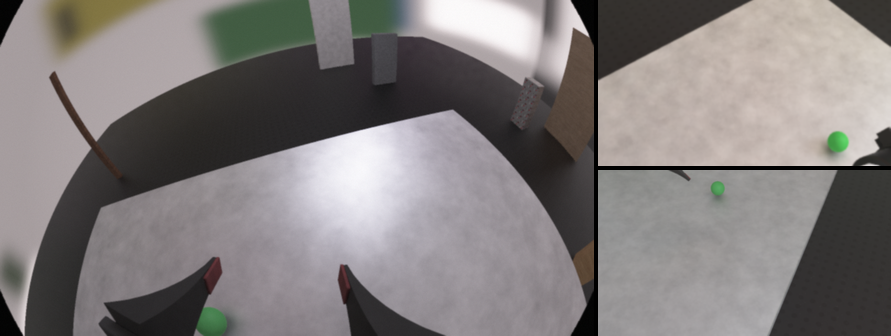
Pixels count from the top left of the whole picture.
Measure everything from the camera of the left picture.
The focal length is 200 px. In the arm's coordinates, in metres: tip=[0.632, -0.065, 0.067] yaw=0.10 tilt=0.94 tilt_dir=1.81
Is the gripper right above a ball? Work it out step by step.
Ball: at (212, 322)
Where the gripper would land, going straight down: (311, 299)
Offset right in the image ≈ -0.113 m
Offset up in the image ≈ -0.044 m
Image right, in the arm's axes = (cos(yaw), sin(yaw)) = (cos(0.10), sin(0.10)) = (0.995, 0.100)
Image up, in the arm's axes = (-sin(yaw), cos(yaw)) = (-0.100, 0.995)
Move = offset right × image right + offset up × image up = -0.113 × (0.995, 0.100) + (-0.044) × (-0.100, 0.995) = (-0.108, -0.055) m
Target = tip + move = (0.632, -0.065) + (-0.108, -0.055) = (0.524, -0.120) m
Distance to move = √((-0.108)² + (-0.055)²) = 0.121 m
Lined up (within 0.02 m)? 0.121 ≥ 0.02, so no
